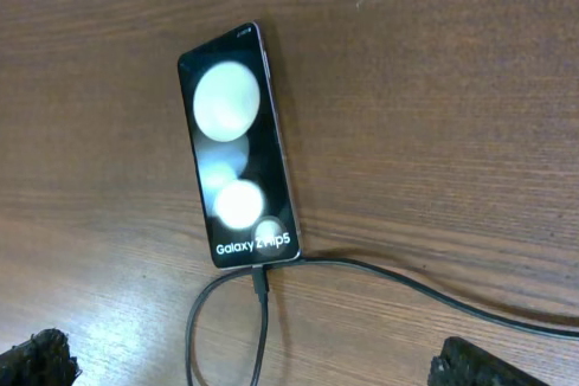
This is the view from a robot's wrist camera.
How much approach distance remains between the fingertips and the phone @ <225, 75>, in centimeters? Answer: 21.7 cm
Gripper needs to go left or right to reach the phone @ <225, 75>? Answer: left
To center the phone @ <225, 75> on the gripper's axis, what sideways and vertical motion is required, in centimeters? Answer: left by 2.4 cm, up by 4.6 cm
